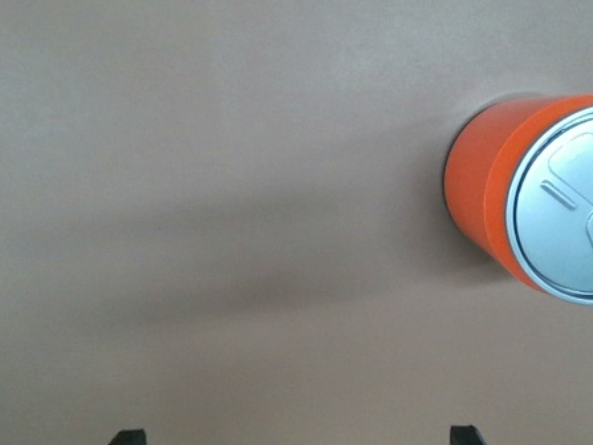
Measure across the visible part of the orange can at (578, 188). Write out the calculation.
True size: about 17.0 cm
Opposite edges: (578, 96), (578, 302)
Size in the image = 302 - 96 = 206 px
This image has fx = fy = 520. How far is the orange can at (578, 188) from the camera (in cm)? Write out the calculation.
Depth = focal length * true size / size in the image = 520 * 17.0 / 206 = 42.9 cm
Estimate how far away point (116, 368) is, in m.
0.667
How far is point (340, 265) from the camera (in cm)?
63.1
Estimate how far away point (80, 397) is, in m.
0.678
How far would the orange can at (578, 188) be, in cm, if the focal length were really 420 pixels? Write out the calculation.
Depth = focal length * true size / size in the image = 420 * 17.0 / 206 = 34.7 cm
